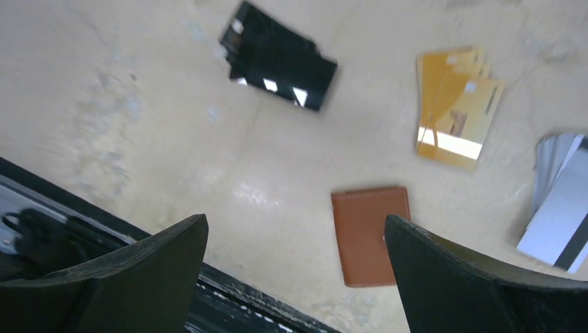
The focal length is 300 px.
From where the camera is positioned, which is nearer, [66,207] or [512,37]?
[512,37]

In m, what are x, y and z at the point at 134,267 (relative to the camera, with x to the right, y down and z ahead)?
(-0.045, 0.026, 0.081)

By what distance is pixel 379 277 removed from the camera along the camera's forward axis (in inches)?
12.75

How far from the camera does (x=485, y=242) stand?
0.31 m

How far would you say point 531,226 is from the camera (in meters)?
0.28

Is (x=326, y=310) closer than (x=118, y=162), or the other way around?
(x=326, y=310)

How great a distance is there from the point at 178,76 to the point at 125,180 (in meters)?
0.15

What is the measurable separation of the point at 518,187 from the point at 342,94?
0.20m

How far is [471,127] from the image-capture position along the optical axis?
283 mm

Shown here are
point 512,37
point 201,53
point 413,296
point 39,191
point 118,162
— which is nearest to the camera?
point 413,296

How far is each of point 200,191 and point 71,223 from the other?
201mm

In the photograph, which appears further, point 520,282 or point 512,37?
point 512,37

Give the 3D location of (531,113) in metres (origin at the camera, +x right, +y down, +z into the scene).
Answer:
(0.219, -0.054, 0.281)

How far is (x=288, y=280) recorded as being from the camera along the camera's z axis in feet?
1.19

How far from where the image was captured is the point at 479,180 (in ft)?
0.98

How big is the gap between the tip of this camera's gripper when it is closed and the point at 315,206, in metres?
0.19

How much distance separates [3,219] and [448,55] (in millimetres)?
617

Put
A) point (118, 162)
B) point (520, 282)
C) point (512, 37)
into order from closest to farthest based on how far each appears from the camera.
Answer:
point (520, 282) → point (512, 37) → point (118, 162)

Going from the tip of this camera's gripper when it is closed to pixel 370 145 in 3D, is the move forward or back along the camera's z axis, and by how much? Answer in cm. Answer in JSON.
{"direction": "forward", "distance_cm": 16.9}

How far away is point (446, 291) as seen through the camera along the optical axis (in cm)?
8.6

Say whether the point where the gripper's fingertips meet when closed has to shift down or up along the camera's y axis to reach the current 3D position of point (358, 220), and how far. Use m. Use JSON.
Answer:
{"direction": "down", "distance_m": 0.027}

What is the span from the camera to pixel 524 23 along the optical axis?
0.892 ft

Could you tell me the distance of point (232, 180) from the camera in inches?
14.07

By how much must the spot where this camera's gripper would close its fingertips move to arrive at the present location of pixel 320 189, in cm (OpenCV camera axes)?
(2.5, -0.5, 18.8)

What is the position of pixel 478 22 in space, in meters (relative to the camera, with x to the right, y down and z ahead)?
(0.168, -0.139, 0.280)

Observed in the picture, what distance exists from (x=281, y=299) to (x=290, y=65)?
0.892ft

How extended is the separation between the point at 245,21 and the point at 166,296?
29.2 cm
